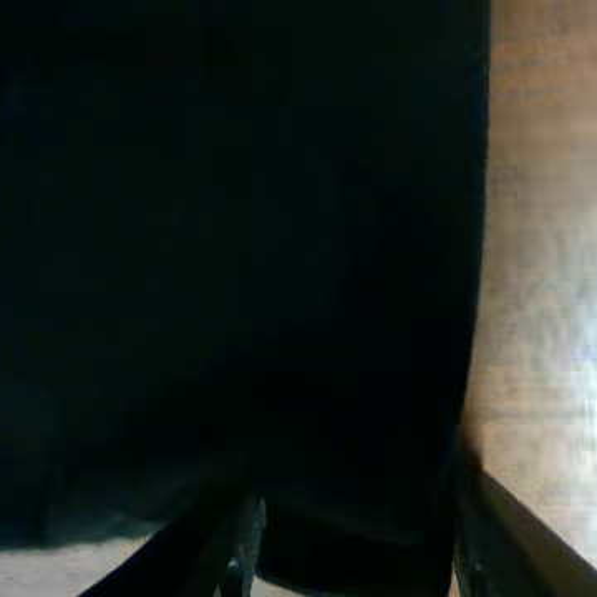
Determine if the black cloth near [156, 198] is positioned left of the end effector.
yes
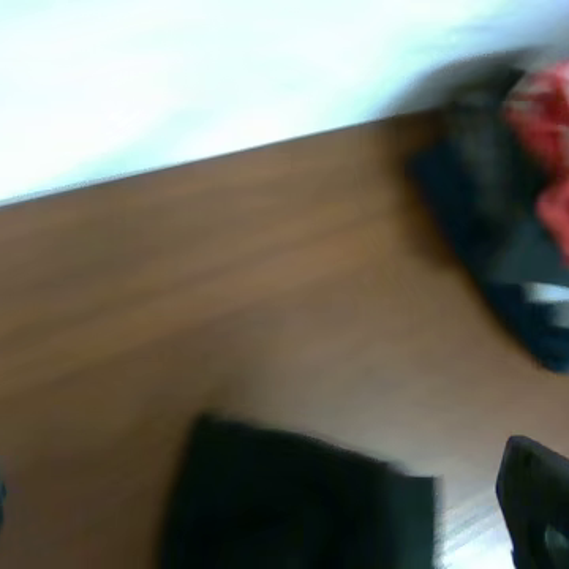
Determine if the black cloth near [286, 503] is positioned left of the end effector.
no
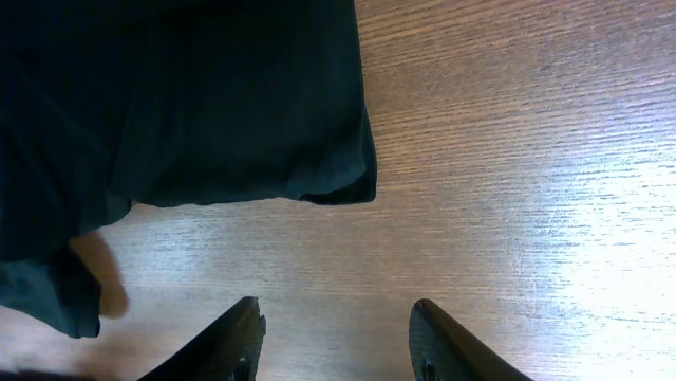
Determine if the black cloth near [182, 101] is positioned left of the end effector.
yes
